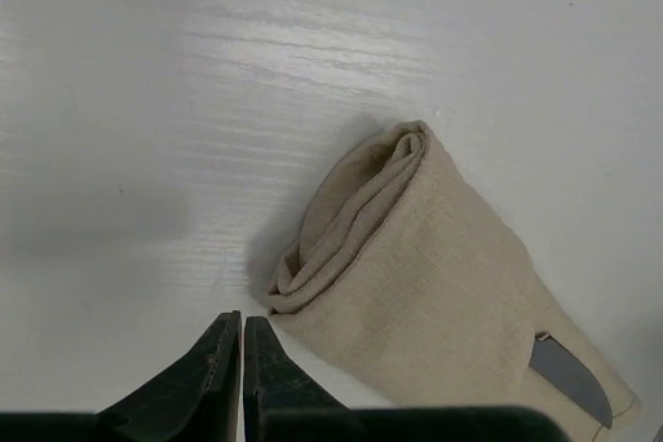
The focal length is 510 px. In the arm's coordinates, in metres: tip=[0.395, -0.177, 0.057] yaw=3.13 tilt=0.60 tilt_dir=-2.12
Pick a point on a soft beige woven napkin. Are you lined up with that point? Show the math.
Soft beige woven napkin: at (406, 283)
Spot straight below the gripper: (206, 269)
Gap right in the image ≈ 0.068 m
Gap up in the image ≈ -0.005 m
Image right, in the arm's axes = (cos(yaw), sin(yaw)) = (cos(3.13), sin(3.13)) = (-1.000, 0.012)
Image up, in the arm's axes = (-sin(yaw), cos(yaw)) = (-0.012, -1.000)
Move = gap right × image right + gap up × image up = 0.068 × (-1.000, 0.012) + (-0.005) × (-0.012, -1.000) = (-0.068, 0.006) m
Target = tip + move = (0.395, -0.177) + (-0.068, 0.006) = (0.327, -0.171) m
Distance to move = √((-0.068)² + 0.006²) = 0.068 m
Lined up (within 0.02 m)? 0.068 ≥ 0.02, so no
